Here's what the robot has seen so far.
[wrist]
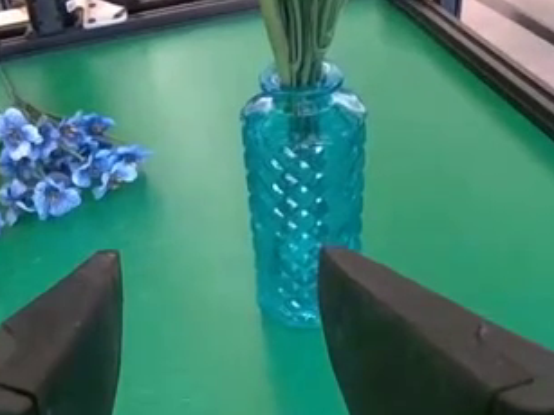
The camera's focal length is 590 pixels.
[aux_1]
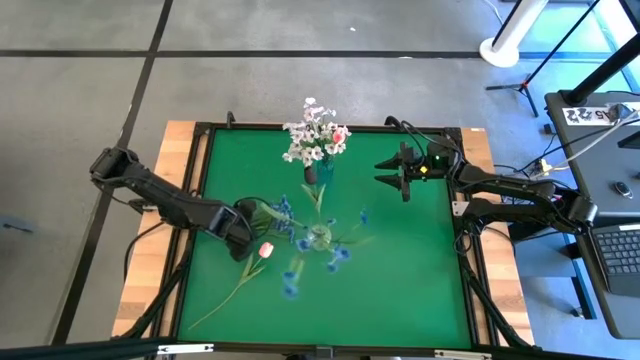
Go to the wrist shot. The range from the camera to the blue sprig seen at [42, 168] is 40 centimeters.
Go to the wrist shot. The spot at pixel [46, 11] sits 62 centimeters from the camera.
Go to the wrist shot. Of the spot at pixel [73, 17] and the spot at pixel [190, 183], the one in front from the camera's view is the spot at pixel [190, 183].
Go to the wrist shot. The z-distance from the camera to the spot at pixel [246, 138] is 27 centimeters.
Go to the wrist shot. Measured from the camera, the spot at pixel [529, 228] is 38 centimeters away.
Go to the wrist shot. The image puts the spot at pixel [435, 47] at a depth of 57 centimeters.
